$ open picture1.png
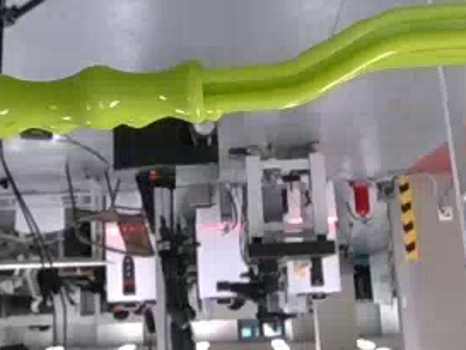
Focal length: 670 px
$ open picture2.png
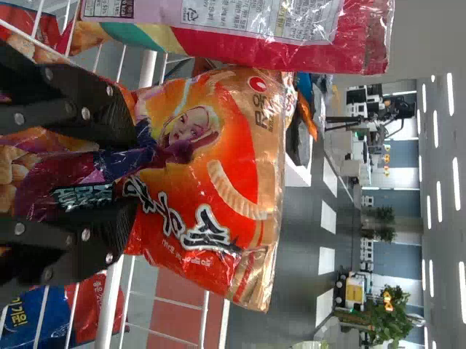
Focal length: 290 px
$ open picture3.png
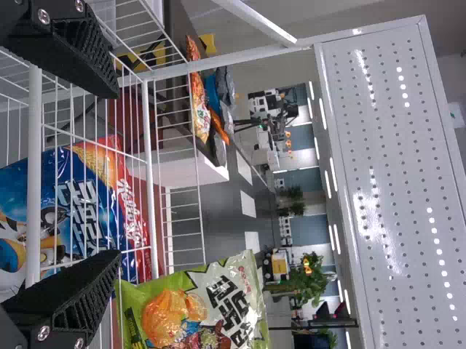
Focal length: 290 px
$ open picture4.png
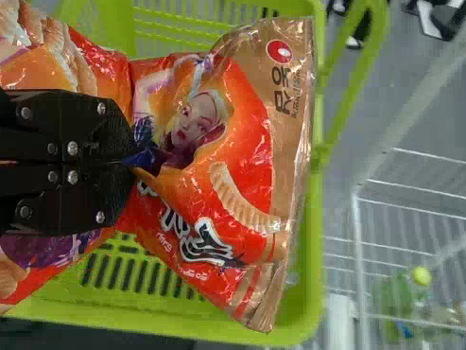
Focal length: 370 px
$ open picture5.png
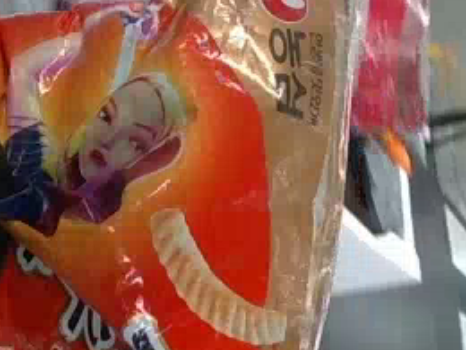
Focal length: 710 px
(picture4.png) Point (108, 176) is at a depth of 146 mm.
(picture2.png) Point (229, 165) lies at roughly 138 mm from the camera.
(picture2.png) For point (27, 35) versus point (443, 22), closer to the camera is point (27, 35).
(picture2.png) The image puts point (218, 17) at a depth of 189 mm.
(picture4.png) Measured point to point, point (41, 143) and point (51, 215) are 24 mm apart.
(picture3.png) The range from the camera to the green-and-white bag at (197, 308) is 439 mm.
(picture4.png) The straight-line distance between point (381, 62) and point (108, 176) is 1994 mm.
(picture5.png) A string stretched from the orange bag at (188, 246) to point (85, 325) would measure 29 mm.
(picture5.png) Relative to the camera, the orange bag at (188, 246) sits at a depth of 141 mm.
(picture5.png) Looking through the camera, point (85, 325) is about 148 mm away.
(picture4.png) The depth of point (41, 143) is 115 mm.
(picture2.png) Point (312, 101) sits 1376 mm from the camera.
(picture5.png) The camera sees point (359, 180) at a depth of 1459 mm.
